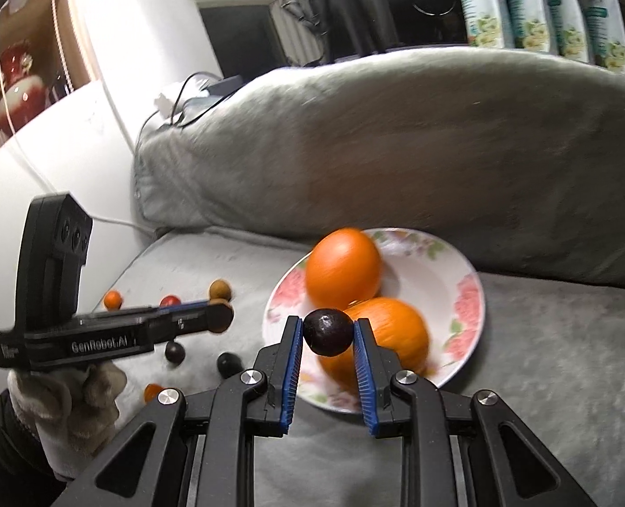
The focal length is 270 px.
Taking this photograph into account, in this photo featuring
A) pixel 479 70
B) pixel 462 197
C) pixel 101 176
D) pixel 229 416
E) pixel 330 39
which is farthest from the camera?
pixel 101 176

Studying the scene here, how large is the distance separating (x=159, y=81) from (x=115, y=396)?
622mm

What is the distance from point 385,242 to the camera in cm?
26.2

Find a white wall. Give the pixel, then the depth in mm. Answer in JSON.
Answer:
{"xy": [155, 66], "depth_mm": 431}

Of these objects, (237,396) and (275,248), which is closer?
(237,396)

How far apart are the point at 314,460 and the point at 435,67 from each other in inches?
11.32

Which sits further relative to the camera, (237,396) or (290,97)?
(290,97)

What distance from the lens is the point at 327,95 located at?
0.195 meters

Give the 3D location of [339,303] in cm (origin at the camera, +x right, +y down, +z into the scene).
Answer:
(2.1, 3.8, 20.6)

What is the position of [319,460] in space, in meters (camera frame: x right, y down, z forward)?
(0.003, 0.142, 0.148)

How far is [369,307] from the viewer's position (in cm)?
15.6

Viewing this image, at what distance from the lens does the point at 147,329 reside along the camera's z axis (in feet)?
0.403

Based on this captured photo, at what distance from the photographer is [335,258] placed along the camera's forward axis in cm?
20.9

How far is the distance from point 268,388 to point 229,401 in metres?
0.014

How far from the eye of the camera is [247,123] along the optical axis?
25.2cm

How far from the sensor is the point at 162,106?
14.76 inches

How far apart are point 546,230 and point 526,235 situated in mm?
20

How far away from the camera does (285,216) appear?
0.316 m
